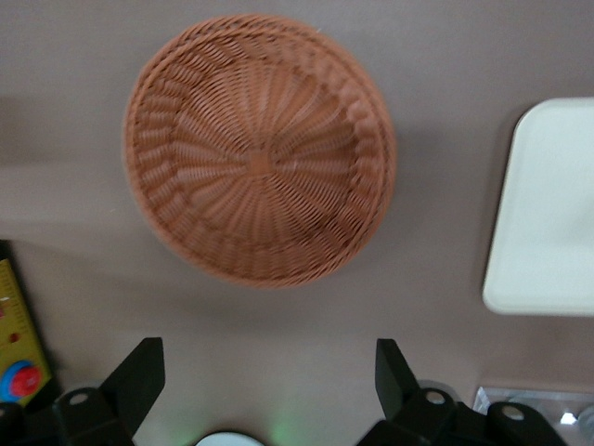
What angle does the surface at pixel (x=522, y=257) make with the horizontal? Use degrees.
roughly 0°
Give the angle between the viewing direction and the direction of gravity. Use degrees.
roughly 24°
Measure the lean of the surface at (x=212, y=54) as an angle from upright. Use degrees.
roughly 30°
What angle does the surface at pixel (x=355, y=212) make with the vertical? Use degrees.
roughly 34°
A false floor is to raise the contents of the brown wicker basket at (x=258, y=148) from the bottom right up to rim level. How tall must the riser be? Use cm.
roughly 4.5 centimetres
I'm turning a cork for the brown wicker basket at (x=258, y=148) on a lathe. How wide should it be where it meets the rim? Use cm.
roughly 27.4 centimetres
